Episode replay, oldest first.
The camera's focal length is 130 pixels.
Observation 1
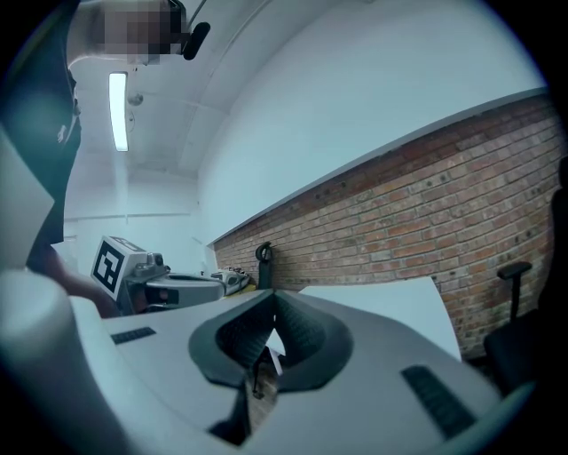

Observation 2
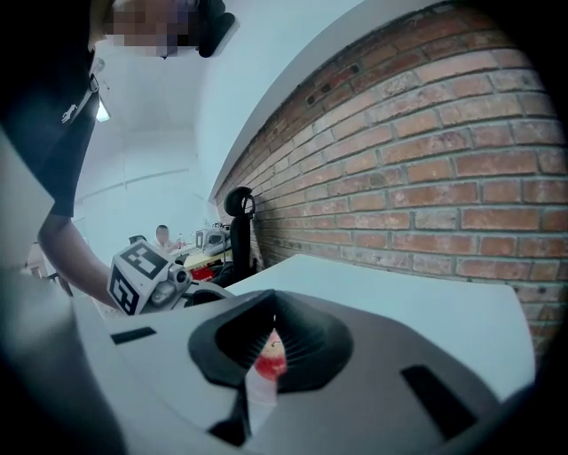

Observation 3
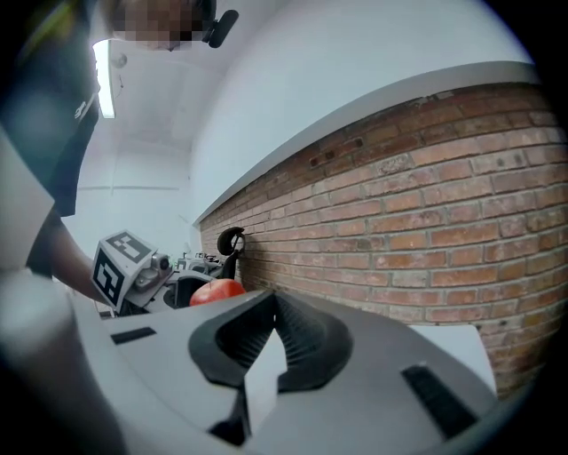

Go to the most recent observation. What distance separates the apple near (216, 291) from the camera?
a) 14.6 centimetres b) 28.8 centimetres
a
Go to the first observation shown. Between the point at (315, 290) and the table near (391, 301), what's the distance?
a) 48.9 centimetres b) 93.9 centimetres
a
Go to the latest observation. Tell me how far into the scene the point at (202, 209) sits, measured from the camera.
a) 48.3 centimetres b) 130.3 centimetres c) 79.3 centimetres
b
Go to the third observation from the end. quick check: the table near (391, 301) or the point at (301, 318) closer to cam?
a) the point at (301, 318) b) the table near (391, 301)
a
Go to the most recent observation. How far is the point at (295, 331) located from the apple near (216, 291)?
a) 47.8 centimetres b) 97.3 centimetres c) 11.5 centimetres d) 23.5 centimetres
c
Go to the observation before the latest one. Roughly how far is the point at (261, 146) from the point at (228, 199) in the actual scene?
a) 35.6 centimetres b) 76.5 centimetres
a
